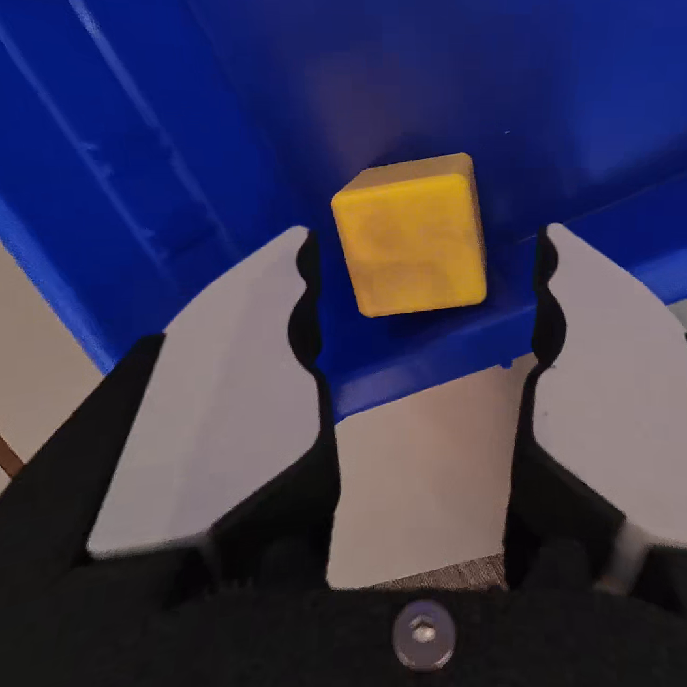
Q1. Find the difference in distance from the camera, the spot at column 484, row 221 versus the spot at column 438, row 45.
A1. 2.5 cm

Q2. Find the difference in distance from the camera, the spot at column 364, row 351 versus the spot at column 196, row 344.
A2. 8.6 cm

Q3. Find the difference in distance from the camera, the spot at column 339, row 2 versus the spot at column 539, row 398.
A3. 8.6 cm

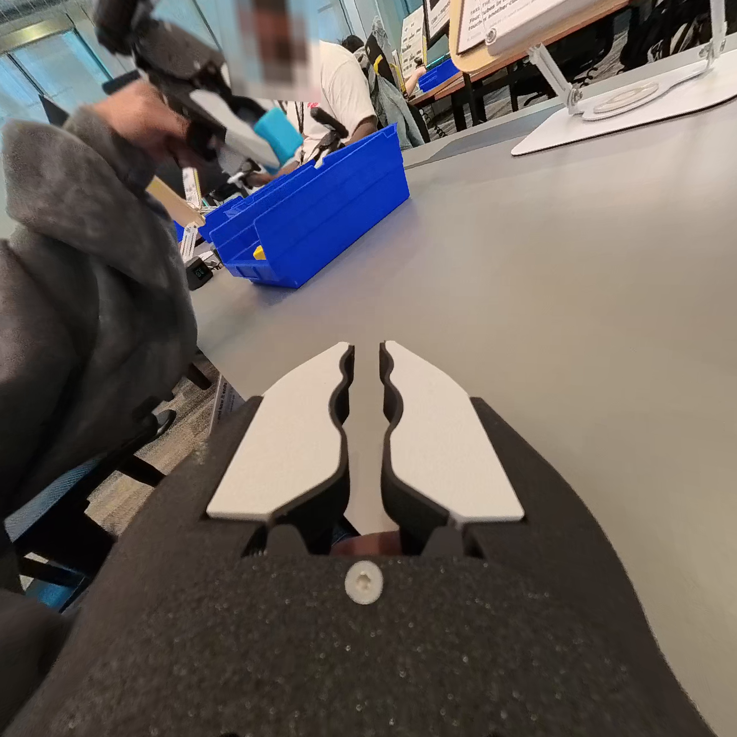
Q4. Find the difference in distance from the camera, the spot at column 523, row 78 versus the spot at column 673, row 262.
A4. 204.5 cm

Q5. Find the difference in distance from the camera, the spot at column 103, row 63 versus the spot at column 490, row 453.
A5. 343.1 cm

